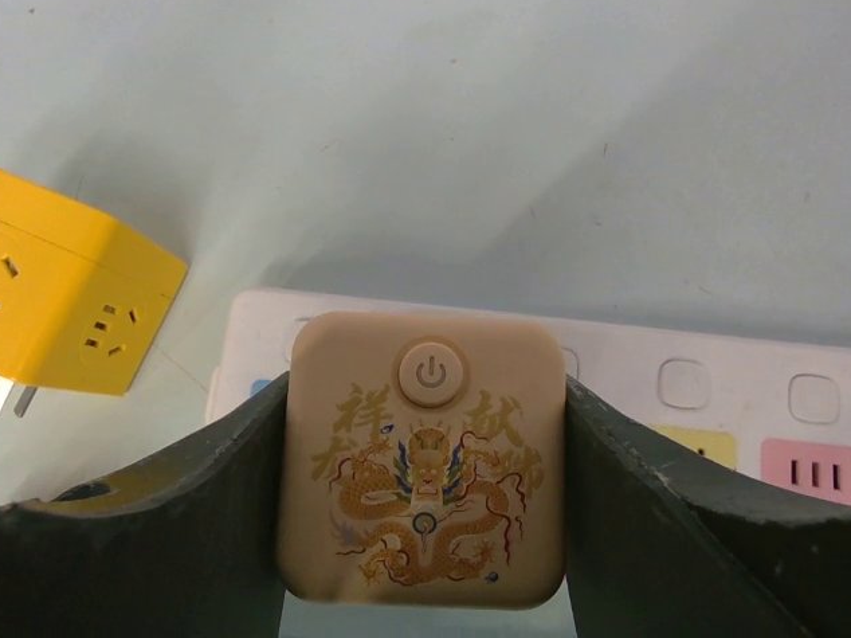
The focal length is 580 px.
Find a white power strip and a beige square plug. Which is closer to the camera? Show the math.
White power strip: at (792, 396), depth: about 18.6 cm
Beige square plug: at (423, 457), depth: about 11.0 cm
Compare the depths: 11.0 < 18.6
Closer: beige square plug
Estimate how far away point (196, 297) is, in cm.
23.5
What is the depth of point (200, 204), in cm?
24.3
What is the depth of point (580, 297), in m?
0.23
